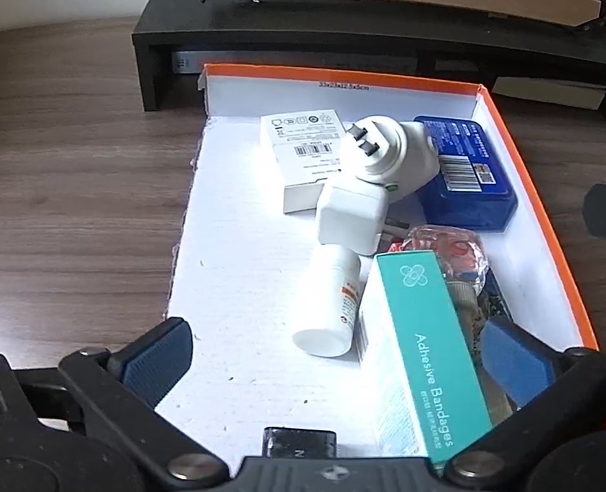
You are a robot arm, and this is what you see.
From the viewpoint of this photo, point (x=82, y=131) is 14.8in away.
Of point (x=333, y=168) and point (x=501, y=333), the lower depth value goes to point (x=501, y=333).
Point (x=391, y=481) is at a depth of 2.3in.
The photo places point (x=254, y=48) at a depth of 14.1in.
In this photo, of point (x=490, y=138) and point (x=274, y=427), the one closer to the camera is point (x=274, y=427).
